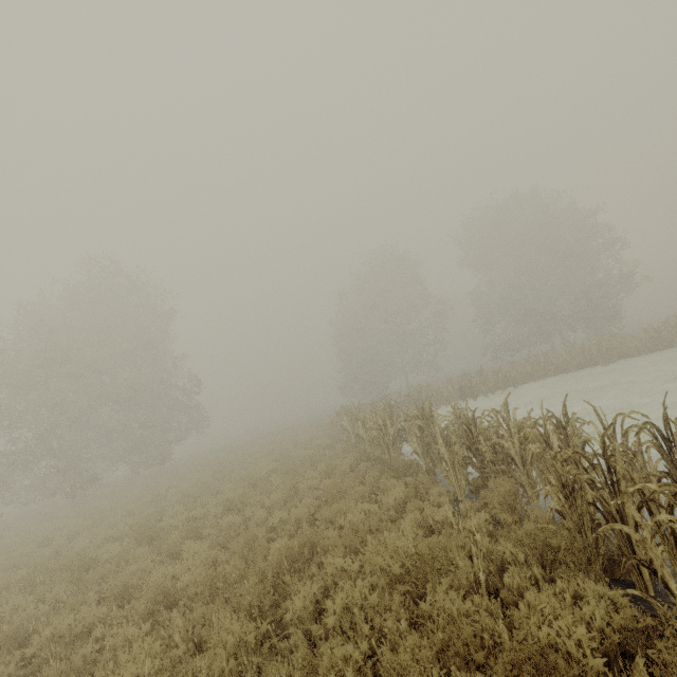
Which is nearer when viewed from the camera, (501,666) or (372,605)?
(501,666)

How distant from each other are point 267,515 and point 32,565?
6.41 m

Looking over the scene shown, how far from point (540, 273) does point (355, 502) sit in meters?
33.9

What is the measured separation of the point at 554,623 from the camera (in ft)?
8.99

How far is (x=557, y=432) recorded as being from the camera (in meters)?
5.96

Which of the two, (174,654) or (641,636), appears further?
(174,654)

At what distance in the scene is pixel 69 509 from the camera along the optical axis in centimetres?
1911

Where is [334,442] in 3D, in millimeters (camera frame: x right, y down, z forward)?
(-187, 5271, 17125)

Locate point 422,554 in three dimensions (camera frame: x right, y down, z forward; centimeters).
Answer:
(108, 279, 437)

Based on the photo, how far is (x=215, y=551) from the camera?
6812mm

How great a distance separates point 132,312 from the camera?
2748 centimetres

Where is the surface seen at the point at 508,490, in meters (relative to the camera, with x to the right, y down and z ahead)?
(2.79, 2.49, 5.56)

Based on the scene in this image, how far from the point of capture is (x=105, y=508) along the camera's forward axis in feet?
53.1

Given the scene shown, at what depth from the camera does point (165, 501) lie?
1462 centimetres

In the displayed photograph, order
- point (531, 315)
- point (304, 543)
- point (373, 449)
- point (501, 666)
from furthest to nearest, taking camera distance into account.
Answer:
point (531, 315), point (373, 449), point (304, 543), point (501, 666)

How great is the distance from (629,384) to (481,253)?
22238 millimetres

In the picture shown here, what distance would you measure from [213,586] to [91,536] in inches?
338

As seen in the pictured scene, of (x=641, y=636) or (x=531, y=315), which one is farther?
(x=531, y=315)

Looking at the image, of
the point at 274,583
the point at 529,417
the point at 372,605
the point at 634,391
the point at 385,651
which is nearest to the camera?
the point at 385,651
